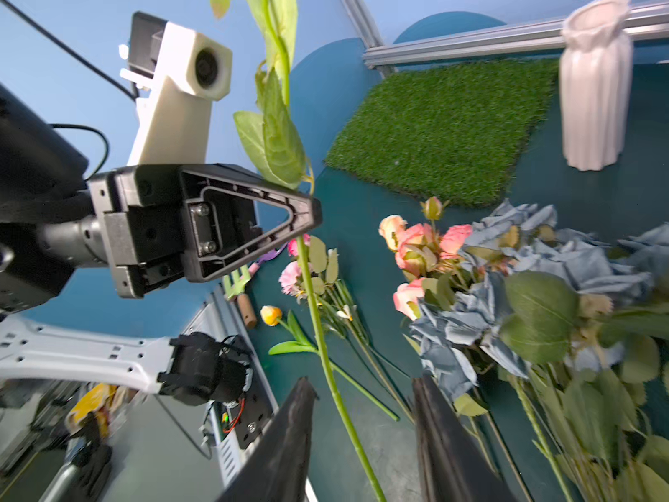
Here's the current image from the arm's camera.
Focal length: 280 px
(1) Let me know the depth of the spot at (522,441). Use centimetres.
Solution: The spot at (522,441) sits about 27.1 cm away.
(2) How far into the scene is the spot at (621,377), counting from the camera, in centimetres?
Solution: Maybe 24.1 cm.
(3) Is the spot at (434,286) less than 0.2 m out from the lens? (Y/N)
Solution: N
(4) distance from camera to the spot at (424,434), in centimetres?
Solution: About 8.0 cm.
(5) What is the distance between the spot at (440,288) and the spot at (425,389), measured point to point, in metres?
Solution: About 0.241 m apart.
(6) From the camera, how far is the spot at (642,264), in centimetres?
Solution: Somewhere near 21.7 cm.
